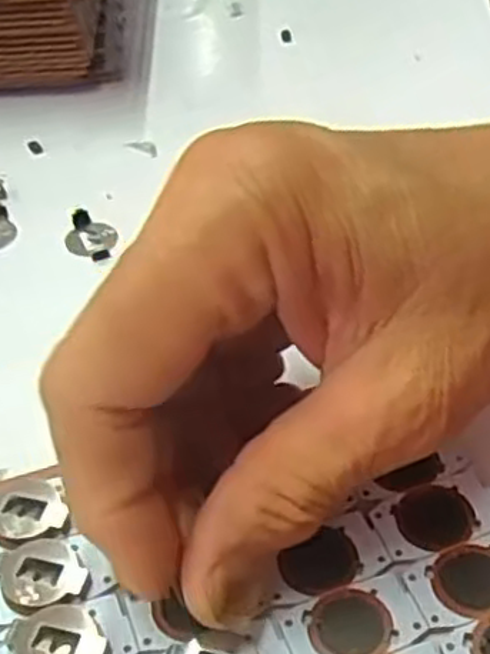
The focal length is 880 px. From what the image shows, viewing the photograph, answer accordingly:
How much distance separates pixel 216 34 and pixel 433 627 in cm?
27.7

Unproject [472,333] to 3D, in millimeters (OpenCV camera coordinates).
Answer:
(43, 1, 165)

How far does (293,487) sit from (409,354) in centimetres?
3.5

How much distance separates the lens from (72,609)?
7.44 inches

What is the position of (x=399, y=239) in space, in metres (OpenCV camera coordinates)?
(0.028, -0.015, 0.160)

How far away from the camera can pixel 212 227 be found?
0.15m

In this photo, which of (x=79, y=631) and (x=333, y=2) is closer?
(x=79, y=631)

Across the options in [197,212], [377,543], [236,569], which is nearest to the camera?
[197,212]

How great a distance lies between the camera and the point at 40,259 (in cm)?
28.6

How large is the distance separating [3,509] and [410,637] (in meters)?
0.10

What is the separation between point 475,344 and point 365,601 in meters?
0.07

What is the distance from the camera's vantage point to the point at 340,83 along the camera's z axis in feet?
1.18

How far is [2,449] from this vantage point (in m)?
0.23

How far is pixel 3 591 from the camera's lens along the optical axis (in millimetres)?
194

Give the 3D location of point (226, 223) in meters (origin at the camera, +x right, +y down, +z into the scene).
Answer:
(-0.003, -0.017, 0.154)

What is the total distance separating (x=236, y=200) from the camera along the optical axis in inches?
6.04

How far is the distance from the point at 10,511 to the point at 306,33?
0.26m

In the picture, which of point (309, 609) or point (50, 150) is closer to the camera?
point (309, 609)

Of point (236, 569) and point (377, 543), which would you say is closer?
point (236, 569)

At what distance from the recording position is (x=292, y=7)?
1.320 ft

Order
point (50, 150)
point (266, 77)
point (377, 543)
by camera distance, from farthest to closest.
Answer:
point (266, 77)
point (50, 150)
point (377, 543)

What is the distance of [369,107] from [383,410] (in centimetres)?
21.2

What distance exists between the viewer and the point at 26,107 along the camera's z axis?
1.150 feet
